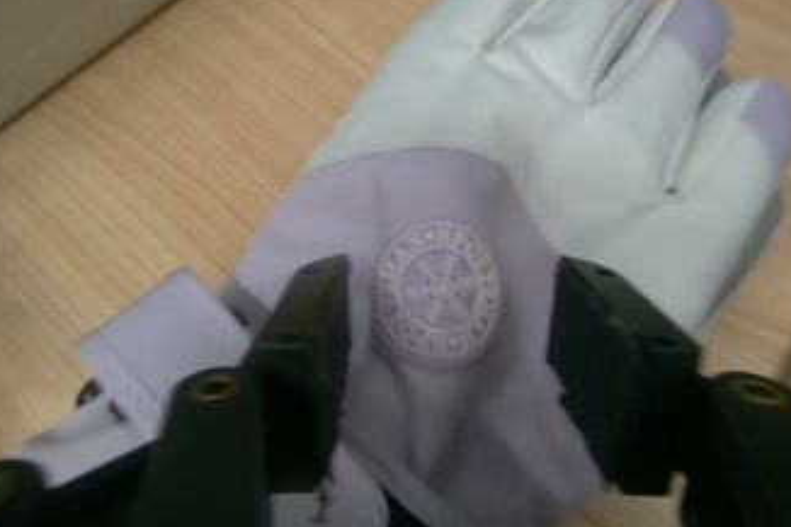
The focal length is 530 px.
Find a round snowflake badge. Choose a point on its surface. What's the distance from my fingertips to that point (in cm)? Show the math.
Where the fingertips would meet: at (440, 317), depth ≈ 11.2 cm
Round snowflake badge: at (437, 290), depth ≈ 9.3 cm
Forward = object depth − fingertip depth = 9.3 − 11.2 = -1.9 cm
Right of the fingertips ≈ -0.2 cm
Down from the fingertips ≈ -0.6 cm
Total distance = √(forward² + right² + down²) = √((-1.9)² + (-0.2)² + (-0.6)²) = 2.0 cm
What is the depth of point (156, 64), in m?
0.237
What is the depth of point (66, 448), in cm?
8.5
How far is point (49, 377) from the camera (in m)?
0.182
